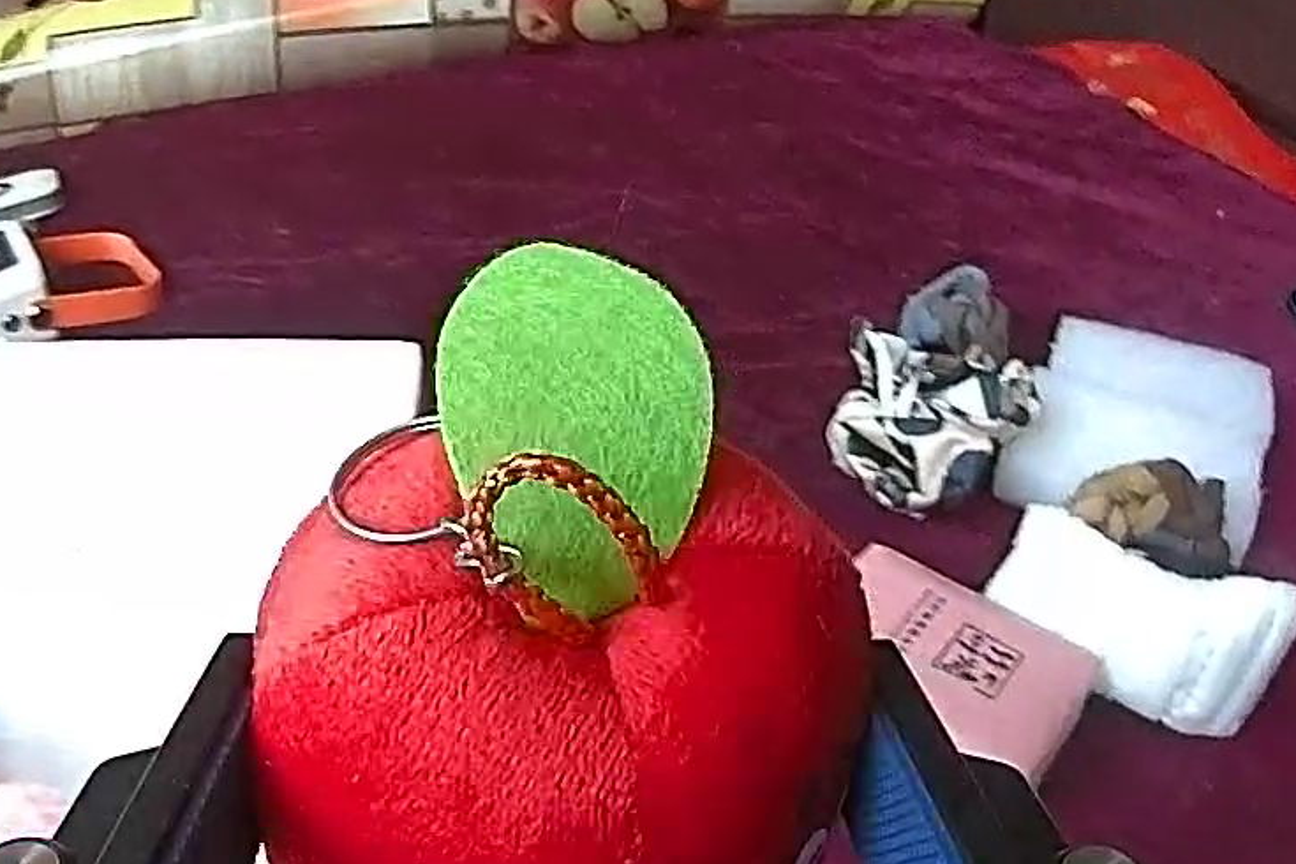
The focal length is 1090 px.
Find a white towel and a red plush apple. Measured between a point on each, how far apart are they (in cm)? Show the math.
White towel: pixel (1152, 625), depth ≈ 22.7 cm
Red plush apple: pixel (552, 748), depth ≈ 8.7 cm
Offset in the image plane ≈ 14.5 cm
Depth offset = 22.7 − 8.7 = 14.0 cm
Total distance = √(offset in the image plane² + depth offset²) = √(14.5² + 14.0²) = 20.2 cm
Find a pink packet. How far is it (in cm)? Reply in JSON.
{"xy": [975, 677], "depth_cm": 23.4}
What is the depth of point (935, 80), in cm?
65.4
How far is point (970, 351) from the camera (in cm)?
36.0
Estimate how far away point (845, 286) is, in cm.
44.3
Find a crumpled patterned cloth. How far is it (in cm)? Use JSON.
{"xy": [931, 395], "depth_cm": 32.1}
